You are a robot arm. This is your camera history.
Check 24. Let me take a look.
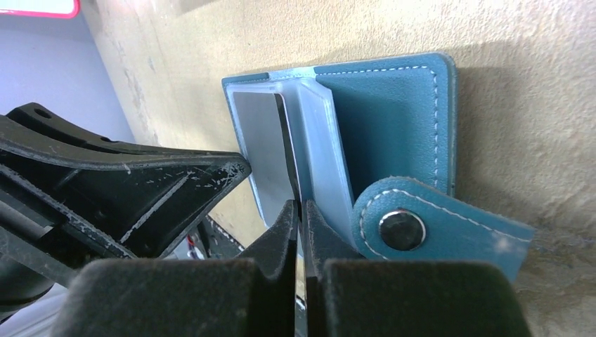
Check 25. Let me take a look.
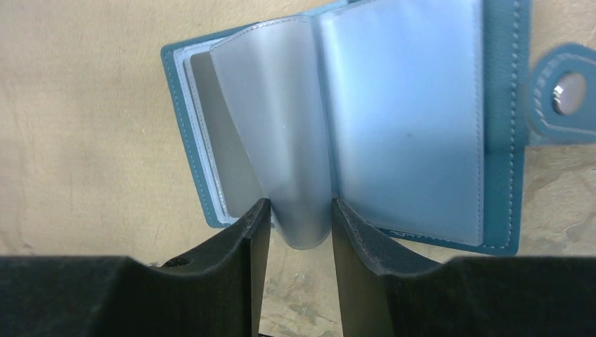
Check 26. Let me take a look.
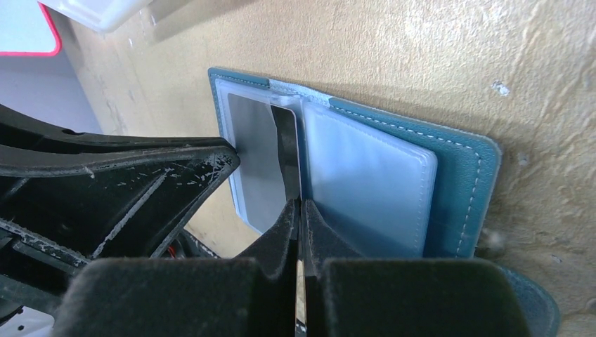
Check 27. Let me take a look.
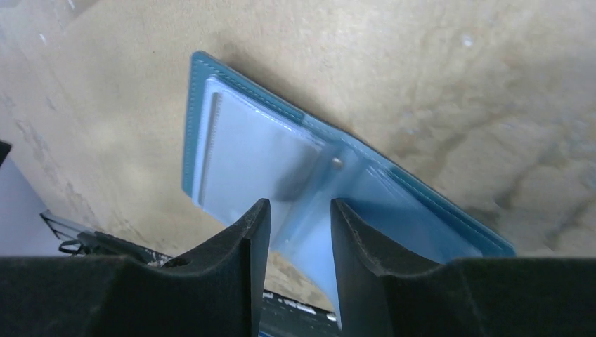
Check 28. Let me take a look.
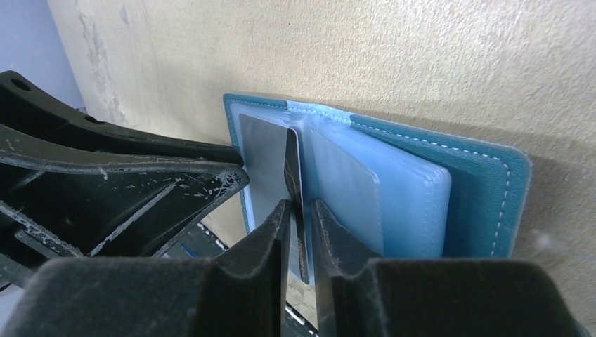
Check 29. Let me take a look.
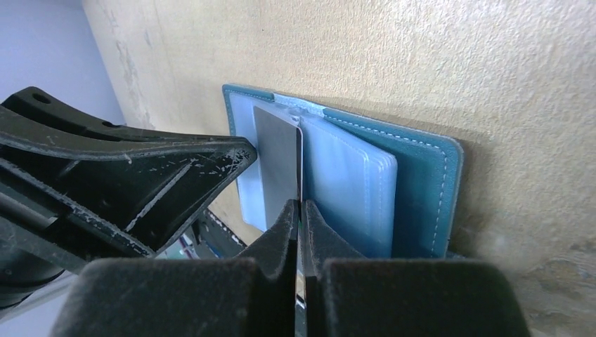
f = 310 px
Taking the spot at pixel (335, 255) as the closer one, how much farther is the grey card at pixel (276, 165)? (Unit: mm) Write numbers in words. Eighty-four millimetres.
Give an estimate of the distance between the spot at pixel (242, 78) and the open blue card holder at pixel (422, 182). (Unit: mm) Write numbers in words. One hundred twenty-four millimetres.
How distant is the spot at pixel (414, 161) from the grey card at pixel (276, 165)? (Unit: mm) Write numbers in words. Eighty-three millimetres.
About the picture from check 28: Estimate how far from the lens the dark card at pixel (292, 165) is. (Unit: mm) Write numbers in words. One hundred forty-one millimetres.
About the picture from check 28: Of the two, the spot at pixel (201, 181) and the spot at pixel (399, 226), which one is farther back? The spot at pixel (201, 181).
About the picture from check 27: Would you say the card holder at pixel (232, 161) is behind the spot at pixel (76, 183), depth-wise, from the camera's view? No.
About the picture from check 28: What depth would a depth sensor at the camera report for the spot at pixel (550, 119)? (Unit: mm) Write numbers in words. Seventy-six millimetres.
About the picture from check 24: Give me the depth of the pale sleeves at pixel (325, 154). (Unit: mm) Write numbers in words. One hundred fifteen millimetres.
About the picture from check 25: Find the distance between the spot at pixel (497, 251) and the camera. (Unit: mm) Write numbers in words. One hundred twenty-eight millimetres.
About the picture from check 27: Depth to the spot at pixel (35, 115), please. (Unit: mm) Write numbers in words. Three hundred thirty-nine millimetres.
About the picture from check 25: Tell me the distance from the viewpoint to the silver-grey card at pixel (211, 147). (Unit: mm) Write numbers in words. One hundred sixty-four millimetres.
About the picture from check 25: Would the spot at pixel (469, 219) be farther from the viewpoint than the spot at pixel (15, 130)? No.
